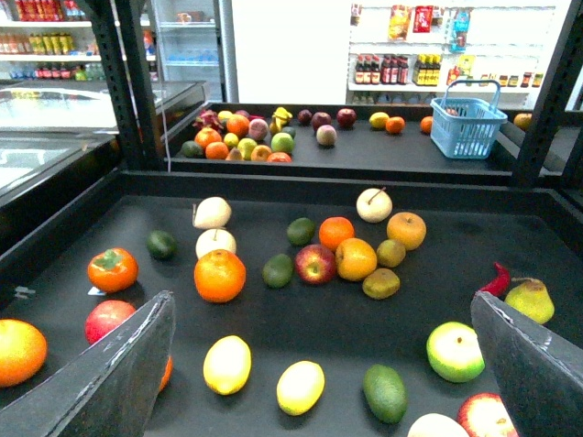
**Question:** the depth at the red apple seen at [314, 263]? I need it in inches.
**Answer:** I'd estimate 28 inches.

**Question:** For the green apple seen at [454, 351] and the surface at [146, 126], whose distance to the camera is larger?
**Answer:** The surface at [146, 126] is further.

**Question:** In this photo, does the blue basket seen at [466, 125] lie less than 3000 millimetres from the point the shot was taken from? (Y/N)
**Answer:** Y

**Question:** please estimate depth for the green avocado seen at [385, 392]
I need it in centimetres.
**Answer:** Looks like 48 centimetres.

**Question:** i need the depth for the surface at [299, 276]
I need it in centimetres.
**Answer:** Somewhere near 72 centimetres.

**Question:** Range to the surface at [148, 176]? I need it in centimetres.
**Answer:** Looks like 104 centimetres.

